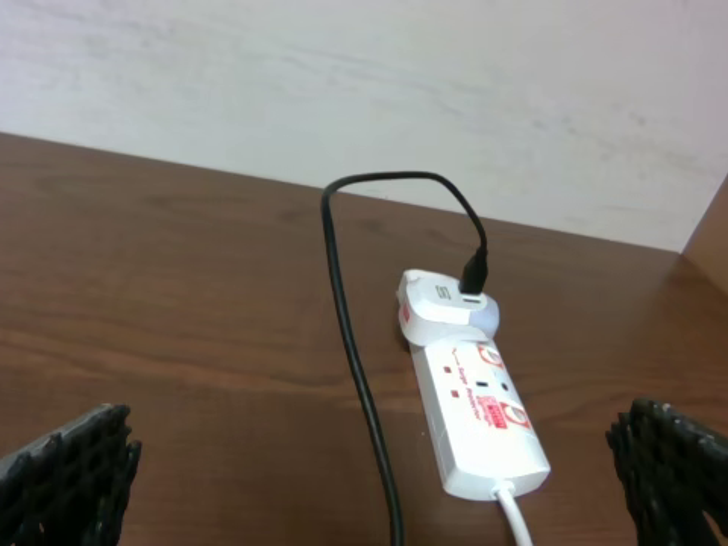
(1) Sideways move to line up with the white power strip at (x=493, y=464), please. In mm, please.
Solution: right by 74
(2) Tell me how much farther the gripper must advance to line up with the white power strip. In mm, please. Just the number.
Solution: 139
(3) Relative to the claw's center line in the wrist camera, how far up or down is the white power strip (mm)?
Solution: down by 147
